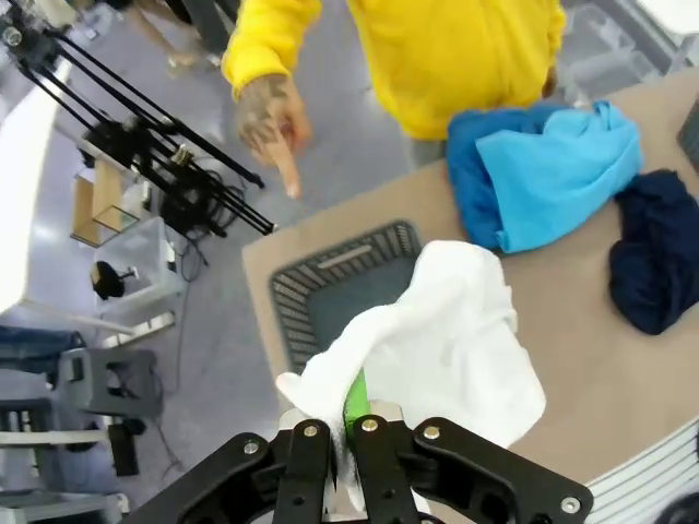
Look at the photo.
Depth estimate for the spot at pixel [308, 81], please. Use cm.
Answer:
Roughly 198.8cm
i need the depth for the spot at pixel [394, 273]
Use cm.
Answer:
Roughly 63.0cm
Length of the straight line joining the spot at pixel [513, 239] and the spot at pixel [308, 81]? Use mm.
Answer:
Roughly 1790mm
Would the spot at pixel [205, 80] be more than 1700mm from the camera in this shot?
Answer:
Yes
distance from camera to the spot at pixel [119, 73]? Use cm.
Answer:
Roughly 260.7cm
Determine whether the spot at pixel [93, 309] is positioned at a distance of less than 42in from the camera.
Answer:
No
